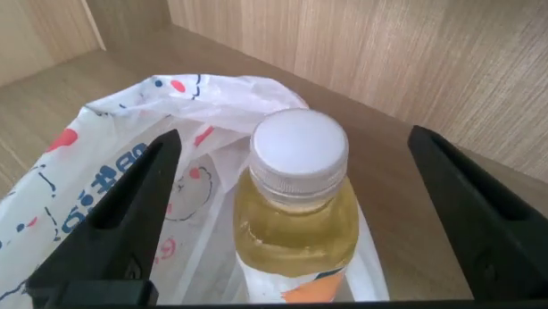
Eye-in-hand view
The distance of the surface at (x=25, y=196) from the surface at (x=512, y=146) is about 438mm.
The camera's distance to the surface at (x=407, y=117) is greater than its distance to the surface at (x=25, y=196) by 209mm.
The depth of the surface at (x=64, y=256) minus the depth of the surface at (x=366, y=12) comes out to -261mm.
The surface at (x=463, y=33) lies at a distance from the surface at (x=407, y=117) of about 113mm.
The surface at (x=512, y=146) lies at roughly 322mm from the camera.
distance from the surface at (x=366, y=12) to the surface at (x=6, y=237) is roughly 366mm
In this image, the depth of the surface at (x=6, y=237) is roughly 150mm.
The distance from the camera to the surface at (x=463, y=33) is 288mm.
